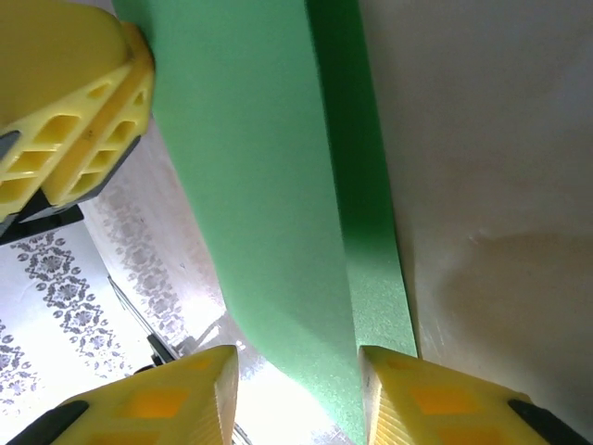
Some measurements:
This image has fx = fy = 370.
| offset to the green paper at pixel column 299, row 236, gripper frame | Right by 0 millimeters, up by 24 millimeters and forward by 25 millimeters |
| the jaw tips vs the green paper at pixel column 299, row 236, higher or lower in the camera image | Lower |
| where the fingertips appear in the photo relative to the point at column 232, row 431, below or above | Above |
